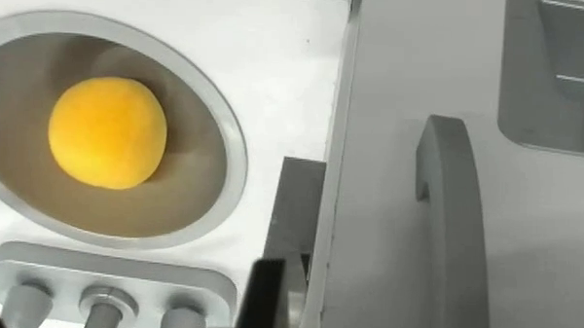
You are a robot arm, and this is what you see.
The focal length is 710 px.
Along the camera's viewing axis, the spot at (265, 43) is 350 millimeters out.
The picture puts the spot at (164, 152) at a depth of 425 millimeters.
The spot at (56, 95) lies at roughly 407 millimeters from the camera.
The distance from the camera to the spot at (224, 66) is 360 millimeters.
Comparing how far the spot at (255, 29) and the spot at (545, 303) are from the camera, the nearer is the spot at (545, 303).
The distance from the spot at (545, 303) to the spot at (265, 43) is 197 millimeters.
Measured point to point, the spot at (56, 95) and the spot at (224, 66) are 106 millimeters apart.
